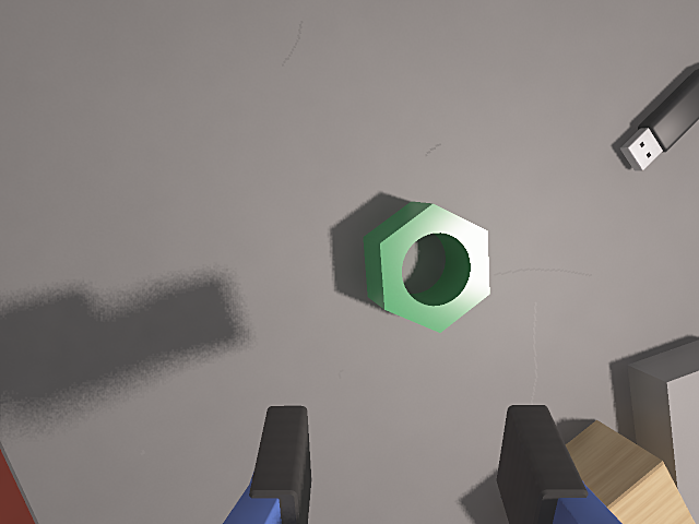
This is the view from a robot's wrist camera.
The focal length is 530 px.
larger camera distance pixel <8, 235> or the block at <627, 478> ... the block at <627, 478>
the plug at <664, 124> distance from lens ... 21 cm
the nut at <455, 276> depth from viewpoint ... 19 cm
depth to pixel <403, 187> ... 19 cm
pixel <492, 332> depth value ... 21 cm
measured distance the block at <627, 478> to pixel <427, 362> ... 8 cm
